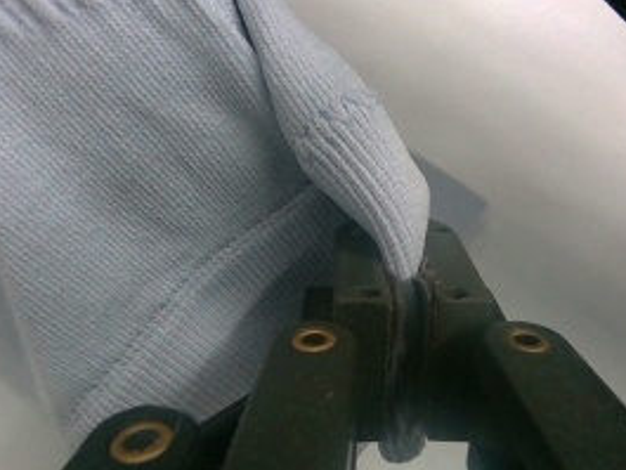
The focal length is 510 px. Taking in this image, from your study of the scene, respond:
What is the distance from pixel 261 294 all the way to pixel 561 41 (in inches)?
10.94

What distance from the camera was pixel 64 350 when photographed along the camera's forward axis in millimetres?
123

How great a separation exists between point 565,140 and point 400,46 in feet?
0.338

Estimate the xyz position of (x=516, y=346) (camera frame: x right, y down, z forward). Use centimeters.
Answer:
(2.8, 1.6, 7.0)

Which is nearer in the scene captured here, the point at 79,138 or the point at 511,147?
the point at 79,138

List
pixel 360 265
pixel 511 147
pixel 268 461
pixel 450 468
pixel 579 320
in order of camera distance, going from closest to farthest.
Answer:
1. pixel 268 461
2. pixel 360 265
3. pixel 450 468
4. pixel 579 320
5. pixel 511 147

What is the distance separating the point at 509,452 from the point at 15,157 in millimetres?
124

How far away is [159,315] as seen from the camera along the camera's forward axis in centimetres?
12.8

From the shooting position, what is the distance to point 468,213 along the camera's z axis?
0.231 m

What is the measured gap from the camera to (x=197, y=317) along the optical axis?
0.129 metres

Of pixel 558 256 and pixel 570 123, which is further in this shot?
pixel 570 123

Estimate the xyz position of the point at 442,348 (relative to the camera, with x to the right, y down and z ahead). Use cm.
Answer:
(2.1, 1.8, 8.1)

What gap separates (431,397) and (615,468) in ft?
0.116

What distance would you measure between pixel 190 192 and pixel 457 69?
198 millimetres

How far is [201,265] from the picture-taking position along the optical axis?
13.5 centimetres

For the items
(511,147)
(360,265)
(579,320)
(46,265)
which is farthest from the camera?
(511,147)

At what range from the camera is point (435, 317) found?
81mm

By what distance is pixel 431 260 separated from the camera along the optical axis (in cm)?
9.6

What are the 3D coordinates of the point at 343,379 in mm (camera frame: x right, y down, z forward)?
(4, 18, 65)

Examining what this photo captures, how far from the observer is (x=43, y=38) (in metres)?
0.130

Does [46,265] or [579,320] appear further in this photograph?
[579,320]

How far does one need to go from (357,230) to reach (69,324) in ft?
0.234

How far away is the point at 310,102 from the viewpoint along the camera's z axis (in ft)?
0.351
